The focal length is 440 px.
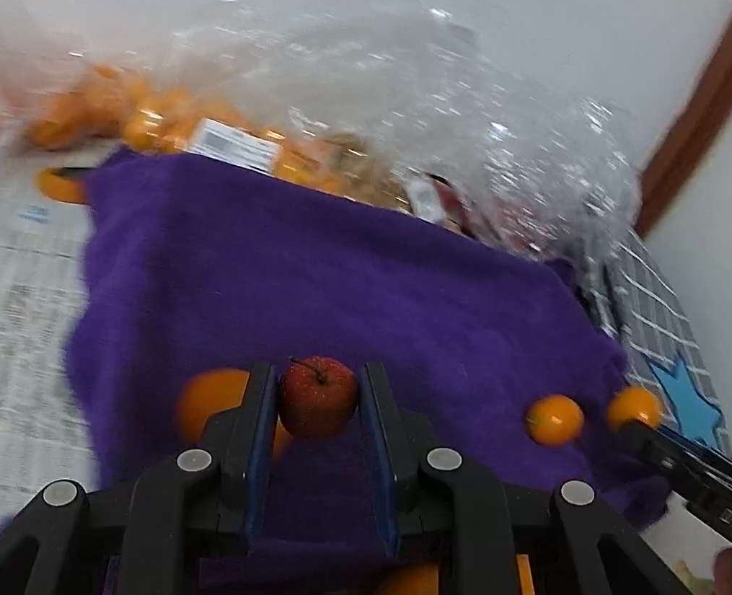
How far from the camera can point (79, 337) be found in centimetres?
14.1

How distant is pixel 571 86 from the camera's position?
1.505 feet

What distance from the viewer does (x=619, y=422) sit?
221 mm

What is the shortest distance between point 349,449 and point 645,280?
45.1 centimetres

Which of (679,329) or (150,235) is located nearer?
(150,235)

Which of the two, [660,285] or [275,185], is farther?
[660,285]

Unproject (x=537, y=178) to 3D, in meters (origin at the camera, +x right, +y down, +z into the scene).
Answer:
(0.164, -0.108, 0.387)

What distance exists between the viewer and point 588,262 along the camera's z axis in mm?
410

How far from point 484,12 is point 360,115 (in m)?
0.180

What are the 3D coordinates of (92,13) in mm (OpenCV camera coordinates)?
(-210, -221, 246)

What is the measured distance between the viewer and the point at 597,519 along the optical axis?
0.062 m

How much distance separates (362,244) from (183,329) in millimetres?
141

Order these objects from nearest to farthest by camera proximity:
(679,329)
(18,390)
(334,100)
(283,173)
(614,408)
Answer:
(18,390)
(614,408)
(283,173)
(334,100)
(679,329)

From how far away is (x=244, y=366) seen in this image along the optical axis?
7.57 inches

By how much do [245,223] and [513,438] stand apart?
202 mm

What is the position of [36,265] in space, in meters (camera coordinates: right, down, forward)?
(-0.156, -0.012, 0.169)

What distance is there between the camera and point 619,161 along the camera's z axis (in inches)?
13.60

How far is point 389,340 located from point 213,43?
24.4cm

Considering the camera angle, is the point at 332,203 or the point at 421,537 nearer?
the point at 421,537

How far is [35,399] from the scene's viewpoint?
132 mm

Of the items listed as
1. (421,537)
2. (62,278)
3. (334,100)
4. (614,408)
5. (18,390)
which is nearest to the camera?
(421,537)

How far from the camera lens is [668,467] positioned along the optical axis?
181 millimetres

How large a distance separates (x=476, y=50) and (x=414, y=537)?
43.1 centimetres
